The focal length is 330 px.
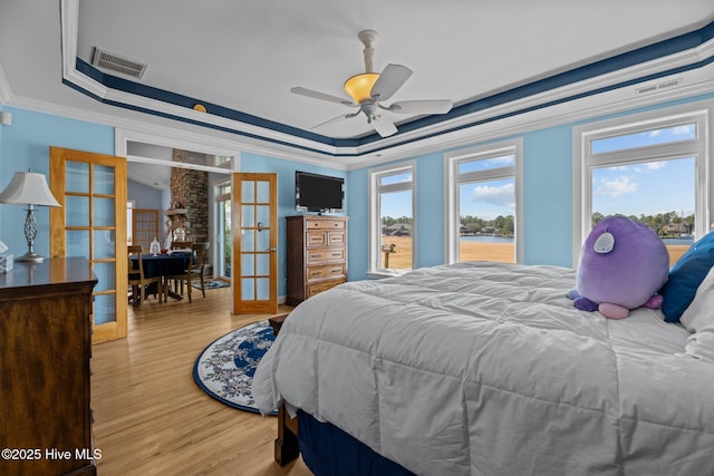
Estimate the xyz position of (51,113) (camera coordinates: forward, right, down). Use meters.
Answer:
(3.12, -2.92, -1.20)

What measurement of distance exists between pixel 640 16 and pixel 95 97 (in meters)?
4.44

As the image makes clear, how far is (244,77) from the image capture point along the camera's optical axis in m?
3.12

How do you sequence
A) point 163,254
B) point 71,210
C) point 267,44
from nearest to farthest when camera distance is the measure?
1. point 267,44
2. point 71,210
3. point 163,254

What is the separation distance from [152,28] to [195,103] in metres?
1.32

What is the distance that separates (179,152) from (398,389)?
255 inches

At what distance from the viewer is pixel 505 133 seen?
3936mm

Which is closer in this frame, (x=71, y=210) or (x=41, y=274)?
(x=41, y=274)

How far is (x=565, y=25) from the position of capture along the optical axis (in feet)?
7.77

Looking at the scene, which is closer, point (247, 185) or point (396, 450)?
point (396, 450)

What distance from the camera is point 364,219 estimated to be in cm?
572

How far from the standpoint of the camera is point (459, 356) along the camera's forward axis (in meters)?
0.95

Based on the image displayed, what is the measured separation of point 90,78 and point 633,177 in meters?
5.12

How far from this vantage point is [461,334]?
3.27ft

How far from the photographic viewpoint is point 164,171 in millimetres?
8289

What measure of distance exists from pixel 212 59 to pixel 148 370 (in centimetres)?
265

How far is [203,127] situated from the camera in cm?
381

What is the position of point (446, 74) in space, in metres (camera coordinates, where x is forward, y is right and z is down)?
(3.10, 0.85, -1.56)

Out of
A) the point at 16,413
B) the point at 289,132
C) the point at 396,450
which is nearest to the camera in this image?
the point at 396,450

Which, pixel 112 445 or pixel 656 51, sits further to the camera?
pixel 656 51

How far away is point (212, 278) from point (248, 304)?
367cm

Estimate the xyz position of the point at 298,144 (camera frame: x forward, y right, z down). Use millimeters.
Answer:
(4750, -854, -1367)

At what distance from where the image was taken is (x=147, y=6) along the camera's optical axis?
6.98ft
